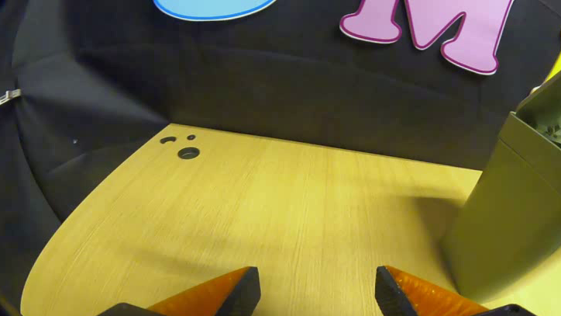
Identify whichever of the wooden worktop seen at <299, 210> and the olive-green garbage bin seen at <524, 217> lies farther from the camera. The wooden worktop
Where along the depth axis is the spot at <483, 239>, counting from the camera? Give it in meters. 0.248 meters
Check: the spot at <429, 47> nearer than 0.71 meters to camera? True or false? True
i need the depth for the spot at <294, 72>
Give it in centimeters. 48.5 centimeters
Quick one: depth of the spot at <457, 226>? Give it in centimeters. 32.6 centimeters
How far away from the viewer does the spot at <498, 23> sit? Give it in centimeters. 28.3 centimeters
